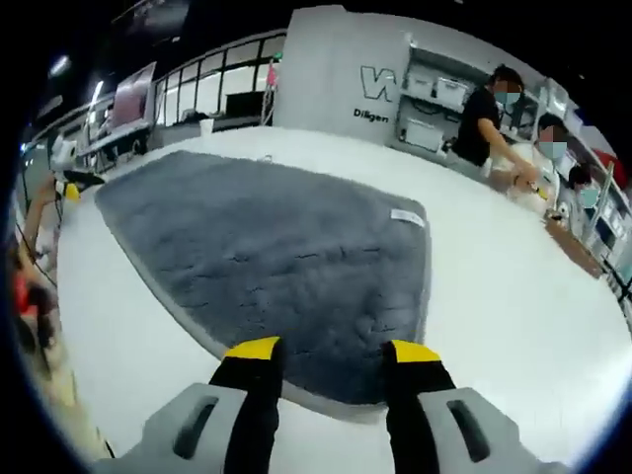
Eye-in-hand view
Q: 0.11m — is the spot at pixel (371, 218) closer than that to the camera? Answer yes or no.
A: no
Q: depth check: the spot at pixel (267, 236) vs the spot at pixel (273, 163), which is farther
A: the spot at pixel (273, 163)
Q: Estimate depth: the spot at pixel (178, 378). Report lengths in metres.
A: 0.083m
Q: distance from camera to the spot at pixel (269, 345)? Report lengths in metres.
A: 0.096m
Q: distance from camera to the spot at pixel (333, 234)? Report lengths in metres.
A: 0.222m
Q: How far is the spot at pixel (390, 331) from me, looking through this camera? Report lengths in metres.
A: 0.133m
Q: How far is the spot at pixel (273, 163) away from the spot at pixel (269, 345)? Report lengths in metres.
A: 0.397m
